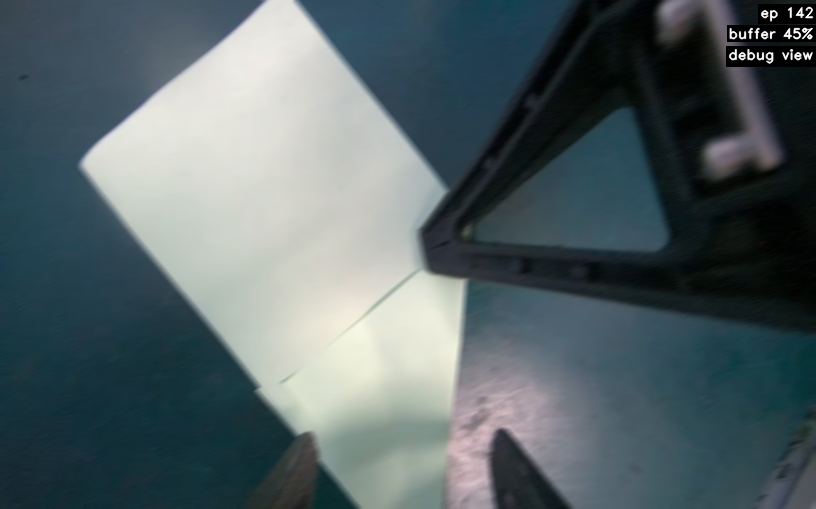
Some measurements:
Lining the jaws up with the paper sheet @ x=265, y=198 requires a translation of 2.4 inches to the left and 2.2 inches up.
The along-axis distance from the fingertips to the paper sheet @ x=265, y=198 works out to 2.7 inches.
